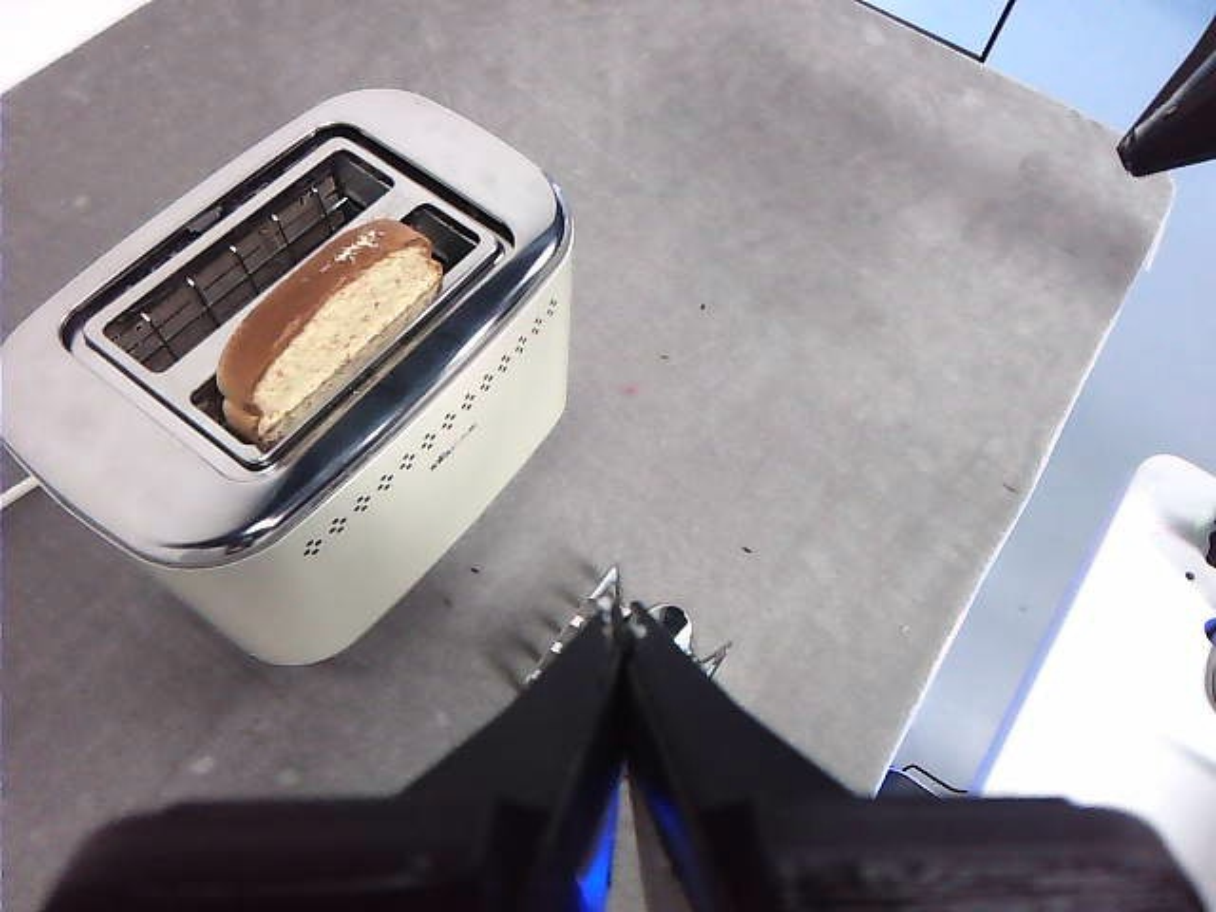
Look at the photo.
What size is the bread along its longest edge?
Answer:
Approx. 10.4 cm.
Let me know the depth of the bread.
Answer:
Approx. 33.6 cm.
what depth is the toaster at
Answer:
Approx. 34.7 cm.
